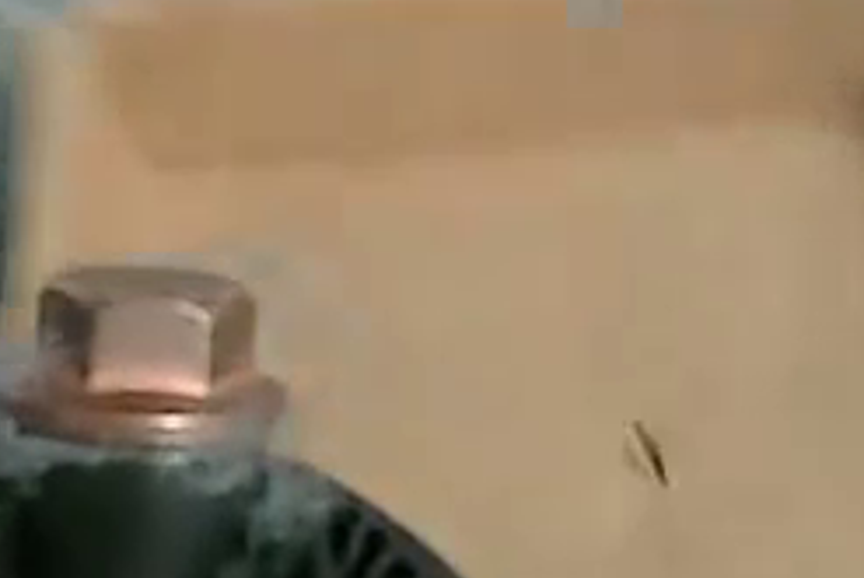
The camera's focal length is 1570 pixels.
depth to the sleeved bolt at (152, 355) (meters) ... 0.114
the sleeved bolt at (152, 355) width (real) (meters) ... 0.017
